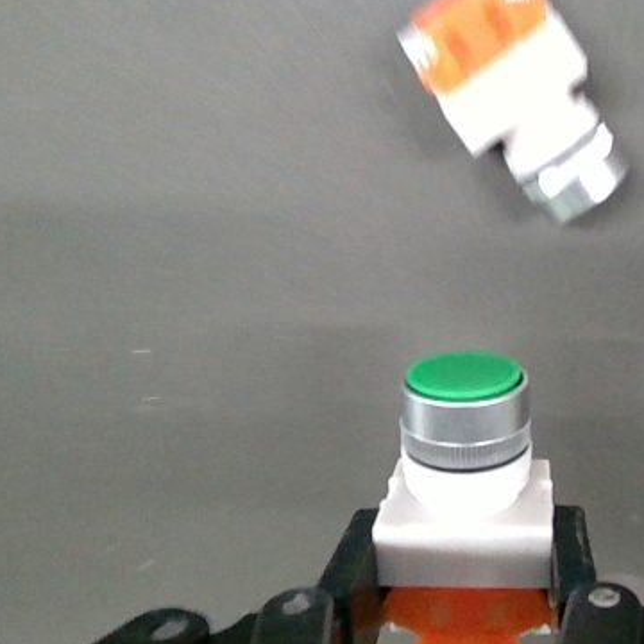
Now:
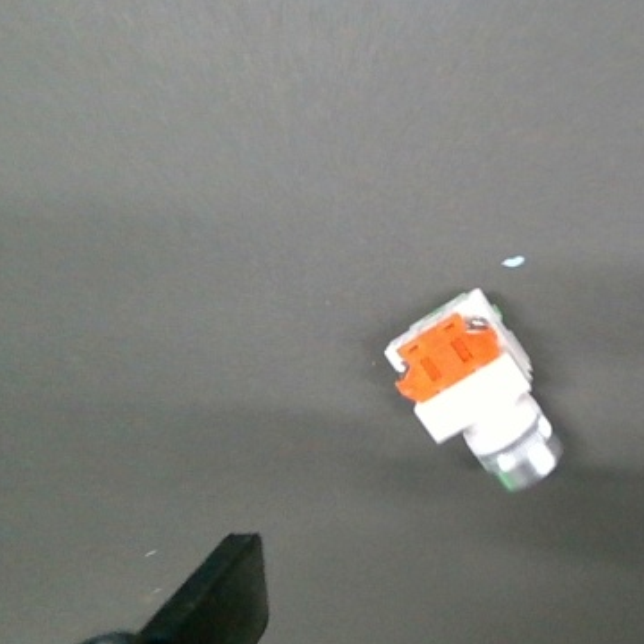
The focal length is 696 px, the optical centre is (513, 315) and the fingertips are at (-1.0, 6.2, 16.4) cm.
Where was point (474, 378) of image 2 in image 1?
[514, 55]
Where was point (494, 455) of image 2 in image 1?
[540, 170]
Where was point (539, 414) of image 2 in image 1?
[597, 121]
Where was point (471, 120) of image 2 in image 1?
out of view
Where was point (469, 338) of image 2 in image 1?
[506, 0]
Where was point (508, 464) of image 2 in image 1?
[559, 184]
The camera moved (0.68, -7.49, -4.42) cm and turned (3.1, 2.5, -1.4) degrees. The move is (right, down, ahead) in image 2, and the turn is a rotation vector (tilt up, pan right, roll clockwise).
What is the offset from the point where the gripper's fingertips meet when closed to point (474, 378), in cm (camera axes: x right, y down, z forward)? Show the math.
In image 1: (514, 55)
Lens distortion: small
Corrected for the turn = (514, 55) rotated by (-3.1, -2.5, 1.4) degrees = (490, 97)
Disparity in y = 97 - 378 = -281 px
Pixels from centre = 97 - 315 = -218 px
Depth = (focal length * move down - pixels from centre * move ahead) / disparity = (696 * (-7.49) - (-218) * (-4.42)) / (-281) = (-5213.04 - 963.56) / (-281) = -6176.6 / (-281) = 22.0 cm
Right of the camera = (x - centre x) * depth / focal length = (474 - 513) * 22.0 / 696 = -1.2 cm
Down from the camera = (y - centre y) * depth / focal length = (378 - 315) * 22.0 / 696 = 2.0 cm
From the fingertips = (right, down, depth) - fingertips = (-1.2, 2.0, 22.0) - (-1.0, 6.2, 16.4) = (-0.2, -4.2, 5.6) cm
Between the fingers? no
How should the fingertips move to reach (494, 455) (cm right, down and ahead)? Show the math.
In image 1: (540, 170)
Lens distortion: small
Corrected for the turn = (540, 170) rotated by (-3.1, -2.5, 1.4) degrees = (513, 209)
Disparity in y = 209 - 455 = -246 px
Pixels from centre = 209 - 315 = -106 px
Depth = (focal length * move down - pixels from centre * move ahead) / disparity = (696 * (-7.49) - (-106) * (-4.42)) / (-246) = (-5213.04 - 468.52) / (-246) = -5681.56 / (-246) = 23.1 cm
Right of the camera = (x - centre x) * depth / focal length = (494 - 513) * 23.1 / 696 = -0.6 cm
Down from the camera = (y - centre y) * depth / focal length = (455 - 315) * 23.1 / 696 = 4.6 cm
From the fingertips = (right, down, depth) - fingertips = (-0.6, 4.6, 23.1) - (-1.0, 6.2, 16.4) = (0.4, -1.6, 6.7) cm
Between the fingers? no
